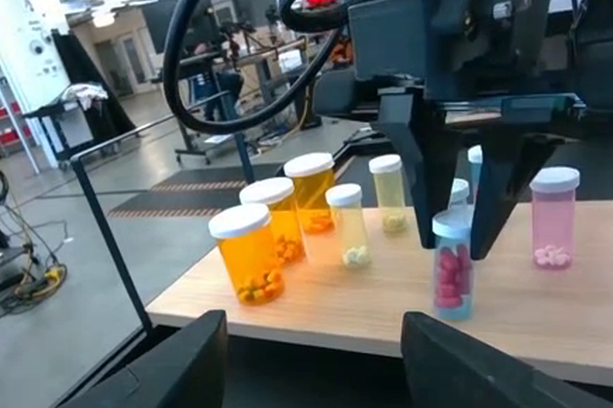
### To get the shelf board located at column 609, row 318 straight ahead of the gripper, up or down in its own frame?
down

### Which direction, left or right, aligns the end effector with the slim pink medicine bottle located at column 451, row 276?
right

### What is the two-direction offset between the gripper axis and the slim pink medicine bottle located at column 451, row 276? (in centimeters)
right: 9.2, then down: 4.9

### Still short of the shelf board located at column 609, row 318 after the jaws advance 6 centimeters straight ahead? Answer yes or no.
yes

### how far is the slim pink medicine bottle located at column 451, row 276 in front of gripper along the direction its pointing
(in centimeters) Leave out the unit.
14.7

